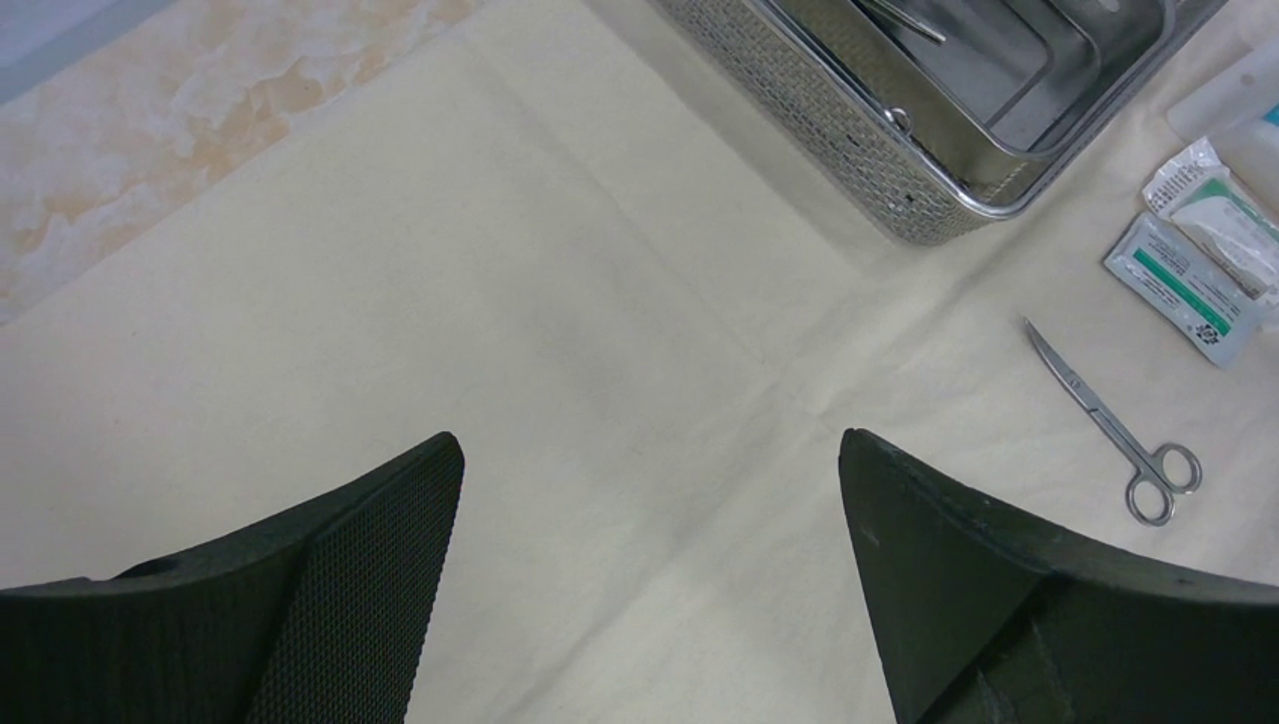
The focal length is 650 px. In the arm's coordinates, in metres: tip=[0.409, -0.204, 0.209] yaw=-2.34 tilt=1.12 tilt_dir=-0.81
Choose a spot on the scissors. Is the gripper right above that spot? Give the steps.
Scissors: at (1153, 460)
Spot straight below the gripper: (617, 490)
Offset right in the picture ≈ 0.302 m
Offset up in the picture ≈ 0.018 m
Picture right, in the arm's axes = (cos(yaw), sin(yaw)) = (cos(-2.34), sin(-2.34)) = (-0.696, -0.718)
Picture up, in the arm's axes = (-sin(yaw), cos(yaw)) = (0.718, -0.696)
Move = offset right · picture right + offset up · picture up = 0.302 · (-0.696, -0.718) + 0.018 · (0.718, -0.696) = (-0.197, -0.229) m
Goal = tip + move = (0.409, -0.204) + (-0.197, -0.229) = (0.212, -0.433) m
Distance to move = √((-0.197)² + (-0.229)²) = 0.302 m
Lined up (within 0.02 m)? 0.302 ≥ 0.02, so no
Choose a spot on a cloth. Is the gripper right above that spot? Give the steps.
Cloth: at (539, 260)
Spot straight below the gripper: (617, 490)
Offset right in the picture ≈ -0.044 m
Offset up in the picture ≈ 0.119 m
Picture right, in the arm's axes = (cos(yaw), sin(yaw)) = (cos(-2.34), sin(-2.34)) = (-0.696, -0.718)
Picture up, in the arm's axes = (-sin(yaw), cos(yaw)) = (0.718, -0.696)
Move = offset right · picture right + offset up · picture up = -0.044 · (-0.696, -0.718) + 0.119 · (0.718, -0.696) = (0.116, -0.051) m
Goal = tip + move = (0.409, -0.204) + (0.116, -0.051) = (0.525, -0.255) m
Distance to move = √(0.116² + (-0.051)²) = 0.127 m
Lined up (within 0.02 m)? 0.127 ≥ 0.02, so no
